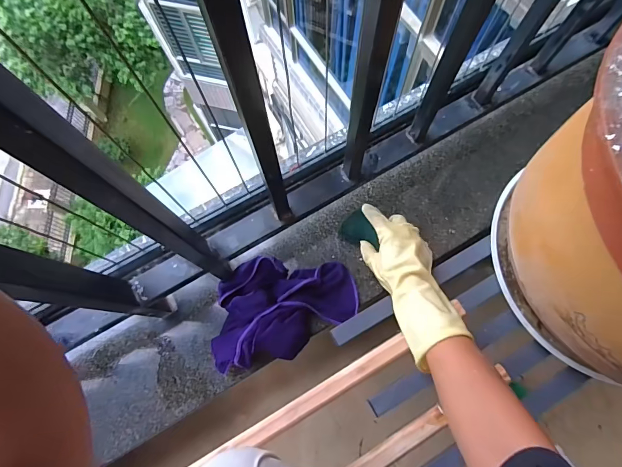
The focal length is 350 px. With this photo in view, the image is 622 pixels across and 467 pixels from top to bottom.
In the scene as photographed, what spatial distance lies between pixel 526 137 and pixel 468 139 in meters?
0.105

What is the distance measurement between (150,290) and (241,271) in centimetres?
13.9

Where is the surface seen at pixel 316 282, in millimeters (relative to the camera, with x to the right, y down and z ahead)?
(9, 80, 580)

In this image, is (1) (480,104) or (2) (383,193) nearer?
(1) (480,104)

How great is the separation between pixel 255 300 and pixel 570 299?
415 mm

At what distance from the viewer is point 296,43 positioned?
2574 mm

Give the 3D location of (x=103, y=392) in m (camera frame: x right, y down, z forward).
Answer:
(-0.325, 0.249, 0.559)

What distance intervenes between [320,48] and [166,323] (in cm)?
236.9

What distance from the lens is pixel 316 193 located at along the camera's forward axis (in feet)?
1.738

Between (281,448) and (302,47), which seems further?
(302,47)

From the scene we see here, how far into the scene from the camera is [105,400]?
555mm

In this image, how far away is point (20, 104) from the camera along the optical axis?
7.03 inches

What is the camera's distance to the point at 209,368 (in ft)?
1.858

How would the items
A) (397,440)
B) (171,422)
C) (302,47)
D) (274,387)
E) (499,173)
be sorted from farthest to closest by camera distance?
(302,47) > (274,387) > (499,173) > (171,422) > (397,440)

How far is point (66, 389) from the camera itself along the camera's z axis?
0.192 metres

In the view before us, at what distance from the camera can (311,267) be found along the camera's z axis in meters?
0.611

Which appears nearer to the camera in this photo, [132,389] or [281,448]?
[132,389]

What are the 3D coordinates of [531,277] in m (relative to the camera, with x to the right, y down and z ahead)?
(0.276, 0.056, 0.438)

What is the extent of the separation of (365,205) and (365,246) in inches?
2.79

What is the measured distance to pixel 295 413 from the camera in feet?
1.640

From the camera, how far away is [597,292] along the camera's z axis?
34.7 cm

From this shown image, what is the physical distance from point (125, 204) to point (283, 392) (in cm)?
55.8

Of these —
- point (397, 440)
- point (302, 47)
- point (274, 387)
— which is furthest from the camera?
point (302, 47)
